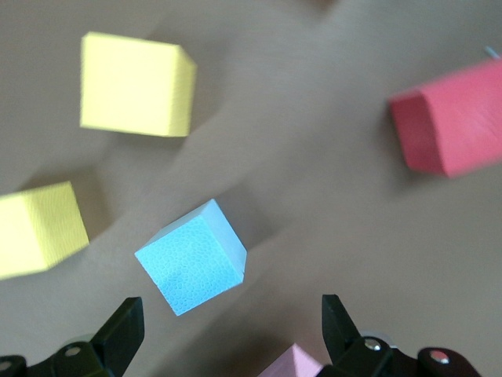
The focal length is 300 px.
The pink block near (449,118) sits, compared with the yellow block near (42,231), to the right in the photo.
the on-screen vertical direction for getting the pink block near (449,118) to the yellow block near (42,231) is down
